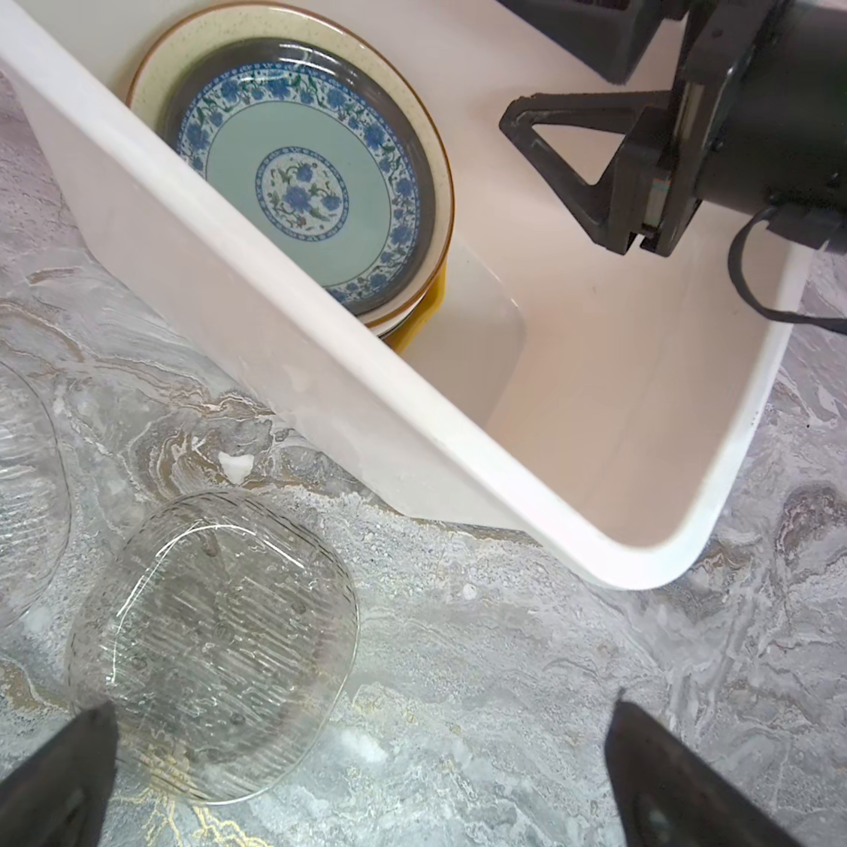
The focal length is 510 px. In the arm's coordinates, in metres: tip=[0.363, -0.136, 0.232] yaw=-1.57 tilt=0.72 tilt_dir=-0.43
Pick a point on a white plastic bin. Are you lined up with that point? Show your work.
White plastic bin: at (604, 361)
Going straight down, the gripper lands at: (227, 601)
Error right in the image ≈ 0.199 m
Error up in the image ≈ 0.127 m
Image right, in the arm's axes = (cos(yaw), sin(yaw)) = (cos(-1.57), sin(-1.57)) = (0.001, -1.000)
Image up, in the arm's axes = (-sin(yaw), cos(yaw)) = (1.000, 0.001)
Move = error right × image right + error up × image up = 0.199 × (0.001, -1.000) + 0.127 × (1.000, 0.001) = (0.127, -0.199) m
Target = tip + move = (0.363, -0.136) + (0.127, -0.199) = (0.490, -0.335) m
Distance to move = √(0.127² + (-0.199)²) = 0.236 m
Lined up (within 0.02 m)? 0.236 ≥ 0.02, so no
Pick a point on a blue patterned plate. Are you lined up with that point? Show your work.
Blue patterned plate: at (288, 129)
Going straight down, the gripper lands at: (227, 601)
Error right in the image ≈ 0.019 m
Error up in the image ≈ 0.250 m
Image right, in the arm's axes = (cos(yaw), sin(yaw)) = (cos(-1.57), sin(-1.57)) = (0.001, -1.000)
Image up, in the arm's axes = (-sin(yaw), cos(yaw)) = (1.000, 0.001)
Move = error right × image right + error up × image up = 0.019 × (0.001, -1.000) + 0.250 × (1.000, 0.001) = (0.250, -0.019) m
Target = tip + move = (0.363, -0.136) + (0.250, -0.019) = (0.613, -0.155) m
Distance to move = √(0.250² + (-0.019)²) = 0.251 m
Lined up (within 0.02 m)? 0.251 ≥ 0.02, so no
